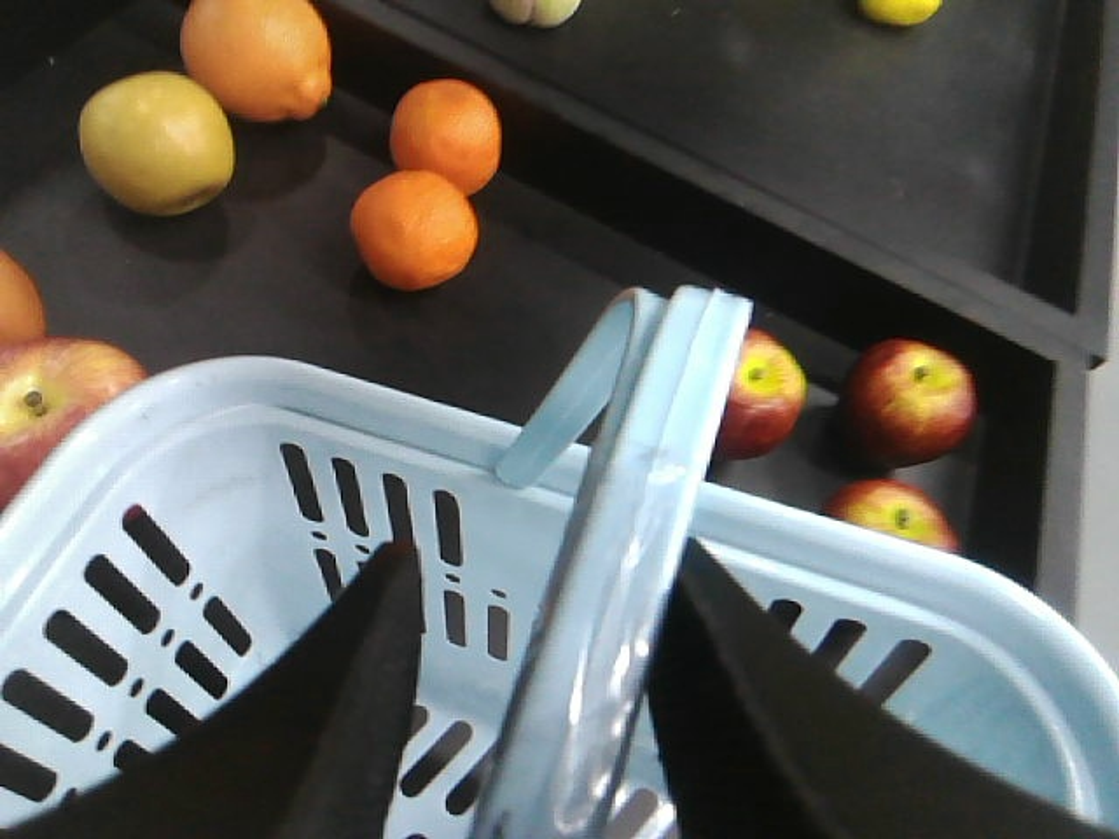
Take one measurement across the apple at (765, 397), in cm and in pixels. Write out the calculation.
True size: about 6.6 cm
Opposite edges: (749, 457), (781, 345)
Size in pixels = sqrt((781 - 749)^2 + (457 - 345)^2) = 116 px
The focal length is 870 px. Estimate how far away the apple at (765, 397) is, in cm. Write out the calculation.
Depth = focal length * true size / size in pixels = 870 * 6.6 / 116 = 49.5 cm
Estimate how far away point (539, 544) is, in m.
0.267
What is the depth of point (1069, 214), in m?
0.669
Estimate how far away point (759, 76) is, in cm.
74.2
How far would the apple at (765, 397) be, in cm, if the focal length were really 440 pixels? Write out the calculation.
Depth = focal length * true size / size in pixels = 440 * 6.6 / 116 = 25.0 cm
